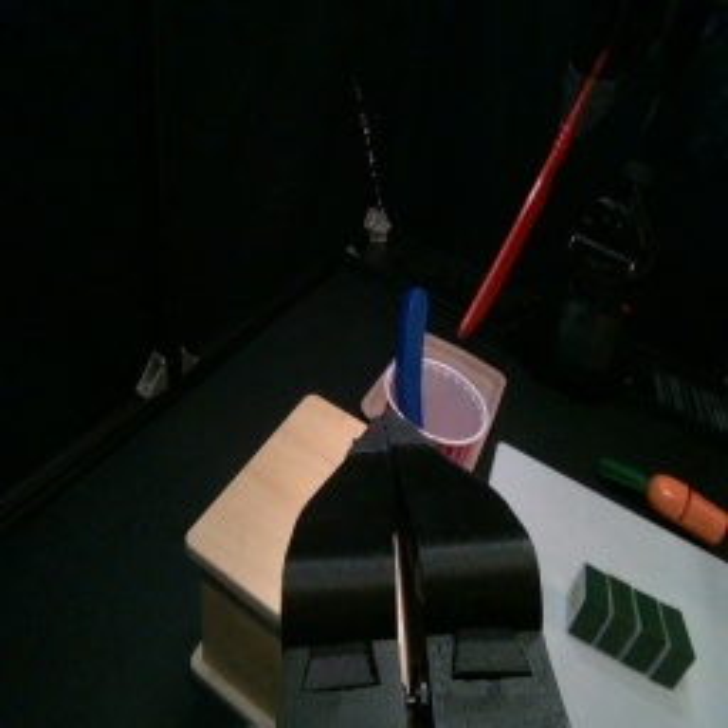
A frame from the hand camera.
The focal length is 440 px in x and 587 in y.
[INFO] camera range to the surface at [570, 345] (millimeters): 645
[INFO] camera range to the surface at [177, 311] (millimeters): 492
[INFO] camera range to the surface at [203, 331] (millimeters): 545
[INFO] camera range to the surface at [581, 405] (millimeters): 626
